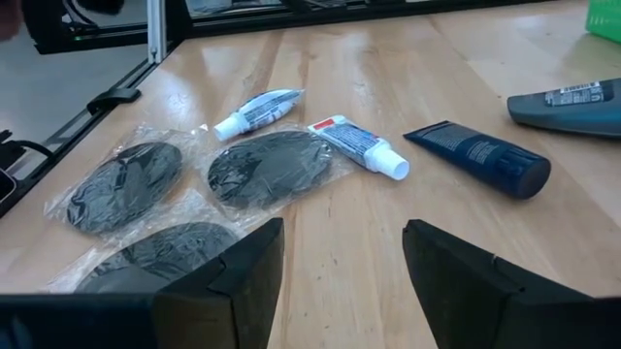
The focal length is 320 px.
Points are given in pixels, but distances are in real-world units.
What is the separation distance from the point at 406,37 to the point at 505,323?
1.546 feet

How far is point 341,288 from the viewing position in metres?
0.17

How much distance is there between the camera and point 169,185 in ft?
0.81

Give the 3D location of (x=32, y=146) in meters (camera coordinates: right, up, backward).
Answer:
(-0.260, 0.027, -0.292)

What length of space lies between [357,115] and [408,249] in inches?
8.62

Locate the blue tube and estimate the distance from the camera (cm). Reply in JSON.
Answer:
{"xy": [480, 155], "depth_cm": 20.9}

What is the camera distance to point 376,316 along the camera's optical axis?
15.8 centimetres

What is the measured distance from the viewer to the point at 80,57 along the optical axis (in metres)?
0.56

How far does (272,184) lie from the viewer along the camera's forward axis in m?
0.23

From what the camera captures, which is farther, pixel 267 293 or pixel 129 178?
pixel 129 178

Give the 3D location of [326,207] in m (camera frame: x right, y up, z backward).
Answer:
(0.010, -0.022, -0.218)

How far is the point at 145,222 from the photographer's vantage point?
0.22m

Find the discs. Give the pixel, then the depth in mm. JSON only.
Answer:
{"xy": [268, 166], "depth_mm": 244}

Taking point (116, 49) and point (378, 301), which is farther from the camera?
point (116, 49)

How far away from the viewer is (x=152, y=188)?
241 mm

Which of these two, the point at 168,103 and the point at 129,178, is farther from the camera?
the point at 168,103

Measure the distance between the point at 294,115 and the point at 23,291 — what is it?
0.24 metres

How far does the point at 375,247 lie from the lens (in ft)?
0.62

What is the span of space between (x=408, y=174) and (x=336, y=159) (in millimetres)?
56
